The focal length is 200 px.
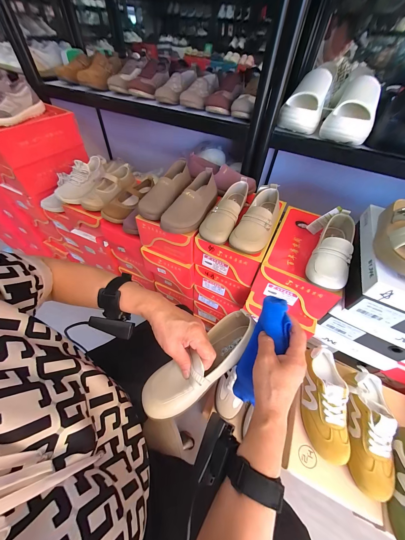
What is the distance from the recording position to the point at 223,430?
260 mm

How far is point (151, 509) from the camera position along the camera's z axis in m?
0.32

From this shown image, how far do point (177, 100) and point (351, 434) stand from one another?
1070 mm

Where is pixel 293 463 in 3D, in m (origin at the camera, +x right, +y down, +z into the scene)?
(0.203, 0.429, 0.442)

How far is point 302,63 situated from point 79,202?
2.785ft

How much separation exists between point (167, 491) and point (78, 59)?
137.5 centimetres

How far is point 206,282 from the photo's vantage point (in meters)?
0.66

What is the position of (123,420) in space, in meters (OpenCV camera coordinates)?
(-0.106, 0.201, 0.266)

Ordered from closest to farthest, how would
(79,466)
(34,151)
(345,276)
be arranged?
(79,466), (345,276), (34,151)

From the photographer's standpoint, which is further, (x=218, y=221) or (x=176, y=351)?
(x=218, y=221)

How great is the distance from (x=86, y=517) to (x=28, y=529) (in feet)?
0.12

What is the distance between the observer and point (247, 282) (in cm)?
56.8

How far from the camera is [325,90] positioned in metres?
0.53

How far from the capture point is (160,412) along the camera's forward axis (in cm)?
28.7

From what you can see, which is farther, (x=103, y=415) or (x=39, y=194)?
(x=39, y=194)

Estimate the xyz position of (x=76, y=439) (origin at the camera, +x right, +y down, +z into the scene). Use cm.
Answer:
(-12.2, 16.4, 19.3)

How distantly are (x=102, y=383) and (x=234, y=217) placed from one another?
17.30 inches

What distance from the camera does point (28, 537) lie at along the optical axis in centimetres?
13.3

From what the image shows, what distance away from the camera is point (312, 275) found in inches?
16.74

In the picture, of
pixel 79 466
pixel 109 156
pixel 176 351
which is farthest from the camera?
pixel 109 156

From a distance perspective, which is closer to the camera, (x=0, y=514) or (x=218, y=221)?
(x=0, y=514)

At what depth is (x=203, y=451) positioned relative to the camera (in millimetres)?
255

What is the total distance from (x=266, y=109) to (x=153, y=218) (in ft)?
1.41
